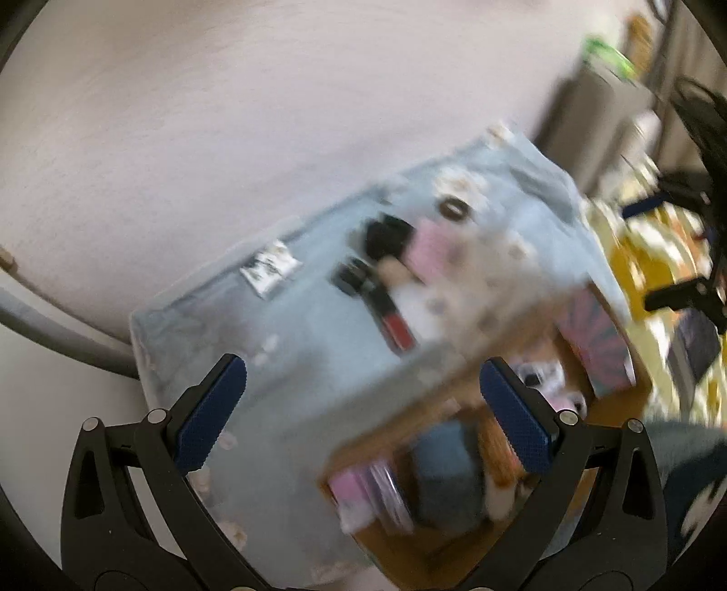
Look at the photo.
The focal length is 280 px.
whats closer to the camera the spot at (x=549, y=415) or the spot at (x=290, y=166)
=> From the camera's viewpoint, the closer of the spot at (x=549, y=415) and the spot at (x=290, y=166) is the spot at (x=549, y=415).
Need the closer of the spot at (x=280, y=167) and the spot at (x=256, y=144) to the camera.
=> Between the spot at (x=280, y=167) and the spot at (x=256, y=144), the one that comes first in depth is the spot at (x=256, y=144).
Would you say the spot at (x=472, y=508) sits under 4 in away from the camera? Return a boolean.
=> false
How far does the spot at (x=280, y=167) sit from the spot at (x=472, y=508)?
=> Taking depth into account, the spot at (x=472, y=508) and the spot at (x=280, y=167) are 15.8 in apart.
Compute the depth of the spot at (x=377, y=385) in camera coordinates.
=> Measured from the camera, the spot at (x=377, y=385) is 11.4 in away.
